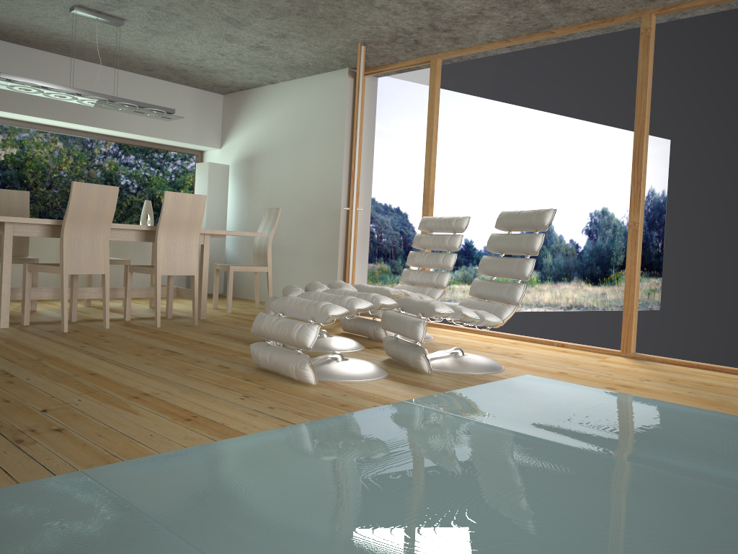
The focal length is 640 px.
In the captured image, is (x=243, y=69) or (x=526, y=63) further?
(x=243, y=69)

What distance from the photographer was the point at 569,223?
192 inches

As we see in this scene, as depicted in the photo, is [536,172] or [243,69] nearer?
[536,172]

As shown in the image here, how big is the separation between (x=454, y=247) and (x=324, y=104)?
2458mm

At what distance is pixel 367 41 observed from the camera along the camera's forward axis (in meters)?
5.51

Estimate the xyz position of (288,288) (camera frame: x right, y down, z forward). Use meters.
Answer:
(-0.53, 0.21, 4.24)

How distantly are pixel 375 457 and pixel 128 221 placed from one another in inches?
245

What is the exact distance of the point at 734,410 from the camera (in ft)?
10.0

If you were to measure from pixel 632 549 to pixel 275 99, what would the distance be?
636cm

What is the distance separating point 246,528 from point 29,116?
237 inches

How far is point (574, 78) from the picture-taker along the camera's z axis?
487 centimetres

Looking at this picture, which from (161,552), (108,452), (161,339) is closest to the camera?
(161,552)

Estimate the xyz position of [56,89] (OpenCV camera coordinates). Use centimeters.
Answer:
(-240, -129, 491)

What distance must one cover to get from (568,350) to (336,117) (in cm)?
327

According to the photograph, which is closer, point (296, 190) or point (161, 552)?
point (161, 552)

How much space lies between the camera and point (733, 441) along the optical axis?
8.21 feet

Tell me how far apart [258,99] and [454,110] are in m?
2.71

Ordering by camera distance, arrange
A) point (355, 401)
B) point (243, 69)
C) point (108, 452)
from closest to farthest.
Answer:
point (108, 452) → point (355, 401) → point (243, 69)

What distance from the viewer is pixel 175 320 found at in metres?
5.20

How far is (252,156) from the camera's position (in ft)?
24.3

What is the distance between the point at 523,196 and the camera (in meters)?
5.15

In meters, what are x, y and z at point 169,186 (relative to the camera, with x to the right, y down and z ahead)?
(-2.46, -0.88, 7.86)

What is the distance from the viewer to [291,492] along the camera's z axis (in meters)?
1.76
